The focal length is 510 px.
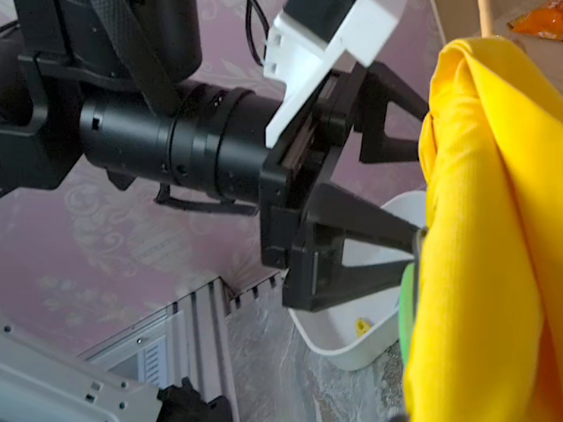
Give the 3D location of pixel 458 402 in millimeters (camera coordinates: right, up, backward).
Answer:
(26, -26, -74)

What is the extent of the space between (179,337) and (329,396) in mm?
290

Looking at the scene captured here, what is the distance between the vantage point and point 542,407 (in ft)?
0.315

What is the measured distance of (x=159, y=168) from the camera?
0.300m

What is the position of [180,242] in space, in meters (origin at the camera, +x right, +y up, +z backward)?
(-0.140, -0.040, -0.881)

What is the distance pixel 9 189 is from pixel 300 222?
0.164 m

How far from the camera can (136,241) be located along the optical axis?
865 millimetres

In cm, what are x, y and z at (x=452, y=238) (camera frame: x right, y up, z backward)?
(3.1, -0.5, -9.0)

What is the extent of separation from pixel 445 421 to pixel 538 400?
0.036 meters

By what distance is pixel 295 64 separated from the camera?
0.247 meters

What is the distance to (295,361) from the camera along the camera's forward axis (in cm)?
74.0

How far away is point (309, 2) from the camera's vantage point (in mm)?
221

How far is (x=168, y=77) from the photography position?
10.76 inches

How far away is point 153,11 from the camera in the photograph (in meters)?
0.250

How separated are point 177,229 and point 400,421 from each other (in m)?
0.794

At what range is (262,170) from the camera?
251 mm

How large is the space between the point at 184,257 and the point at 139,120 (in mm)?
619
